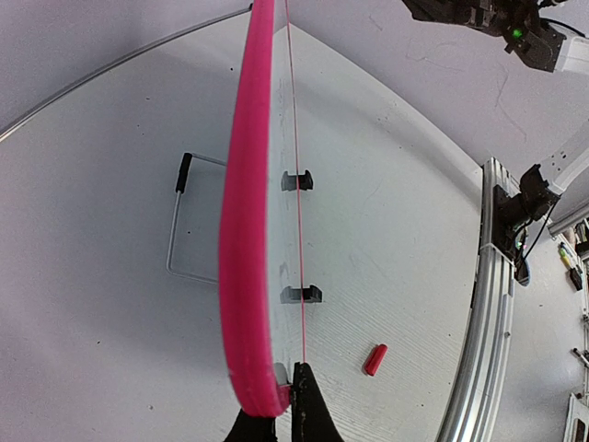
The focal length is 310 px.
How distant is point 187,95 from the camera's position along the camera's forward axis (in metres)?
0.441

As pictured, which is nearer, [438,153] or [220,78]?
[220,78]

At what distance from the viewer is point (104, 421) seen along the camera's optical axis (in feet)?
0.698

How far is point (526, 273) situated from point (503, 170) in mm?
286

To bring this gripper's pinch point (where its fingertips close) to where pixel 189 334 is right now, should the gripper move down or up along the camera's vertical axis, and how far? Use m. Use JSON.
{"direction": "down", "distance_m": 0.066}

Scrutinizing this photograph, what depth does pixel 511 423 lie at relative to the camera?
0.353 m

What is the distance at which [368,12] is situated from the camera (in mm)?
604

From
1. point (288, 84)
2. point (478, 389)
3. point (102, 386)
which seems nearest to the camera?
point (102, 386)

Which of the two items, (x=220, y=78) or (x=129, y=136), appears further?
(x=220, y=78)

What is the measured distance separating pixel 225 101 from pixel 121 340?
36.7 centimetres

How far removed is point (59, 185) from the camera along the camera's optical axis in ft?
0.988

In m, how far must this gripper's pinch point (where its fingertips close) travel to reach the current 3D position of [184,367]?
0.222

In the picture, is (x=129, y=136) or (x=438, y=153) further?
(x=438, y=153)

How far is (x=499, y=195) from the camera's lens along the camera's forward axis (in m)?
0.605

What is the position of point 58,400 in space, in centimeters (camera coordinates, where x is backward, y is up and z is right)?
(-20.3, -17.3, -21.4)

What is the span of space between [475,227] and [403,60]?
0.417 m

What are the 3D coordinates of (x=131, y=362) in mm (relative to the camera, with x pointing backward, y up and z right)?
(-251, -140, -148)

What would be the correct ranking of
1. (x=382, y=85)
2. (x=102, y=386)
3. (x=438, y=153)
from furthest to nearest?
(x=382, y=85), (x=438, y=153), (x=102, y=386)

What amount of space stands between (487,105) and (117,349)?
2.742 feet

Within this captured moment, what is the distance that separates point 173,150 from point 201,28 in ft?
1.162

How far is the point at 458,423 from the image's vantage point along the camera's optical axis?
321mm

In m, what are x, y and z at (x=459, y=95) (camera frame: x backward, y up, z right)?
(-0.634, 0.288, 0.414)

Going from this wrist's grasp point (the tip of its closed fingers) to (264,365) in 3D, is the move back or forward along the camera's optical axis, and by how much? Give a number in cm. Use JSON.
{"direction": "back", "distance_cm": 4.5}

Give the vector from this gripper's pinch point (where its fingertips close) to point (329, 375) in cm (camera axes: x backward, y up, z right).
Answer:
(-22.1, -12.5, 4.7)

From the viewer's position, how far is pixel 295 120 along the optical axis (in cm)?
49.9

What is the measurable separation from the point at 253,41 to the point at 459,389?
484 mm

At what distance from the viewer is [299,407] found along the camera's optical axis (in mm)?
67
